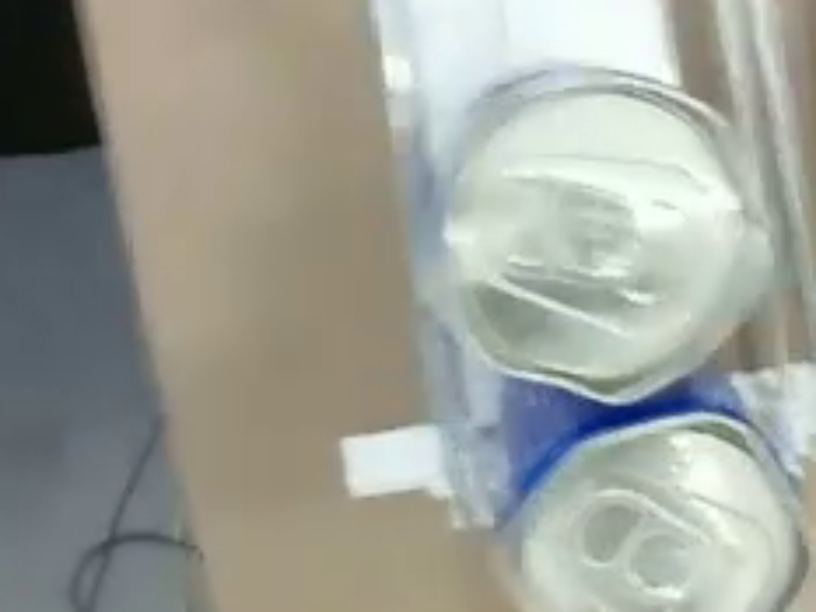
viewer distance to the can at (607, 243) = 19.2 centimeters
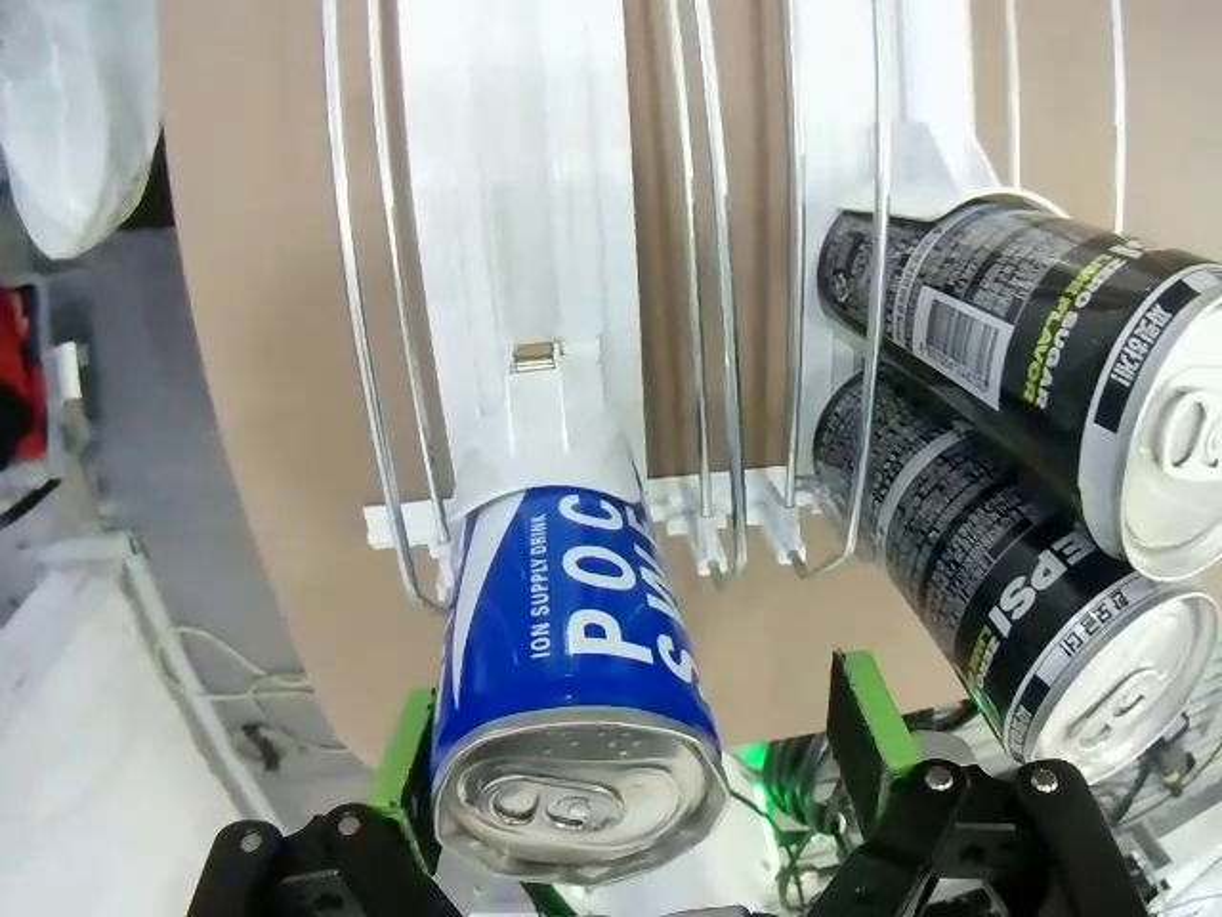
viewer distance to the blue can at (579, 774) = 10.3 centimeters
